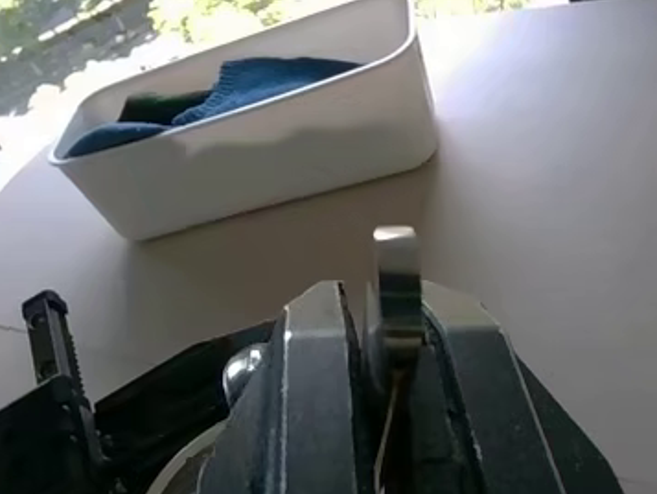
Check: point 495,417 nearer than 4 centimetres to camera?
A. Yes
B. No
B. No
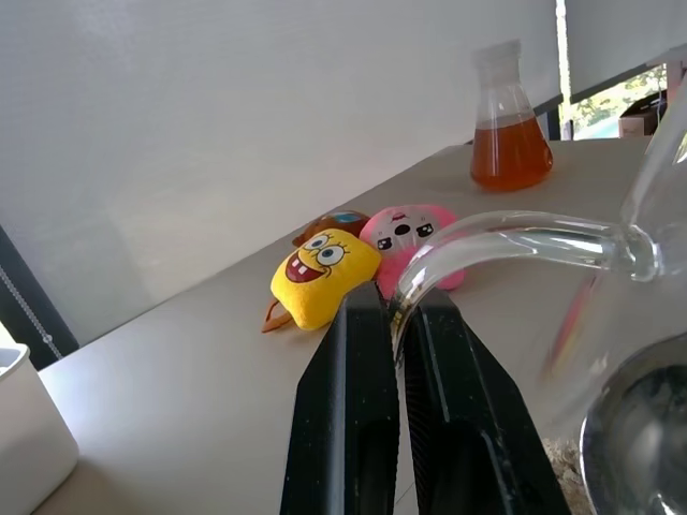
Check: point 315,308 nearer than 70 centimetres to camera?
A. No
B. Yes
B. Yes
